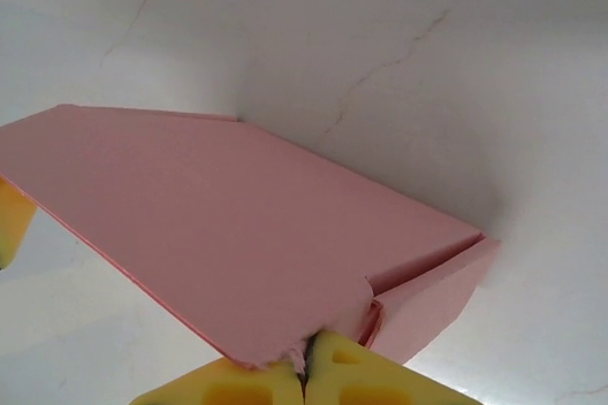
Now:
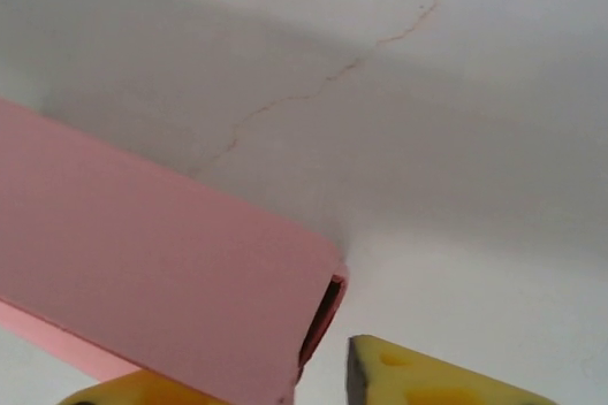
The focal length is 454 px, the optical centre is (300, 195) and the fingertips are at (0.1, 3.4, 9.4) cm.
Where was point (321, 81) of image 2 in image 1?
[411, 41]
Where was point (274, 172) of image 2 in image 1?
[378, 137]
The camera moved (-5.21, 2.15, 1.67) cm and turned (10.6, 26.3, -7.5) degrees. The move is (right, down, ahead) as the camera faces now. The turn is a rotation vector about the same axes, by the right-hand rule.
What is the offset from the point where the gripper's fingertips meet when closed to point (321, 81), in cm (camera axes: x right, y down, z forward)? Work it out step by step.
In image 1: (411, 41)
Lens distortion: small
With the camera's turn undone = (411, 41) rotated by (-10.6, -26.3, 7.5) degrees = (212, 134)
Parallax in x = 212 − 321 = -109 px
Pixels from centre = 212 − 300 = -88 px
Depth = (focal length × move right − pixels from centre × move ahead) ÷ parallax = (454 × (-5.21) − (-88) × 1.67) ÷ (-109) = (-2365.34 − (-146.96)) ÷ (-109) = -2218.38 ÷ (-109) = 20.4 cm
Right of the camera = (x − centre x) × depth ÷ focal length = (321 − 300) × 20.4 ÷ 454 = 0.9 cm
Down from the camera = (y − centre y) × depth ÷ focal length = (81 − 195) × 20.4 ÷ 454 = -5.1 cm
From the fingertips = (right, down, depth) − fingertips = (0.9, -5.1, 20.4) − (0.1, 3.4, 9.4) = (0.8, -8.5, 11.0) cm
If I closed now, would that point be between the fingertips? no
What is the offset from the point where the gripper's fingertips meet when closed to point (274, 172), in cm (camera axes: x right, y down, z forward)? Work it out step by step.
In image 1: (378, 137)
Lens distortion: small
With the camera's turn undone = (378, 137) rotated by (-10.6, -26.3, 7.5) degrees = (167, 219)
Parallax in x = 167 − 274 = -107 px
Pixels from centre = 167 − 300 = -133 px
Depth = (focal length × move right − pixels from centre × move ahead) ÷ parallax = (454 × (-5.21) − (-133) × 1.67) ÷ (-107) = (-2365.34 − (-222.11)) ÷ (-107) = -2143.23 ÷ (-107) = 20.0 cm
Right of the camera = (x − centre x) × depth ÷ focal length = (274 − 300) × 20.0 ÷ 454 = -1.1 cm
Down from the camera = (y − centre y) × depth ÷ focal length = (172 − 195) × 20.0 ÷ 454 = -1.0 cm
From the fingertips = (right, down, depth) − fingertips = (-1.1, -1.0, 20.0) − (0.1, 3.4, 9.4) = (-1.2, -4.4, 10.6) cm
If I closed now, would that point be between the fingertips? no
